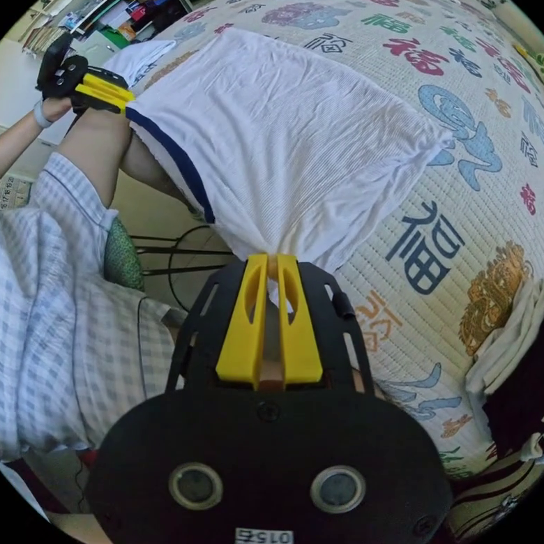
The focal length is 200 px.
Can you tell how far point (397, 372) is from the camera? 171 millimeters
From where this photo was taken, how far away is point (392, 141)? 157 millimeters
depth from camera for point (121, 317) 180 millimeters
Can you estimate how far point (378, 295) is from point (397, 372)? 93 millimeters
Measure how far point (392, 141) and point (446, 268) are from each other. 144 millimeters
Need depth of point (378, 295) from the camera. 172 millimeters
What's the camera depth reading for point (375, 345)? 180 millimeters
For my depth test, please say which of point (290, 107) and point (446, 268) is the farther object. point (290, 107)
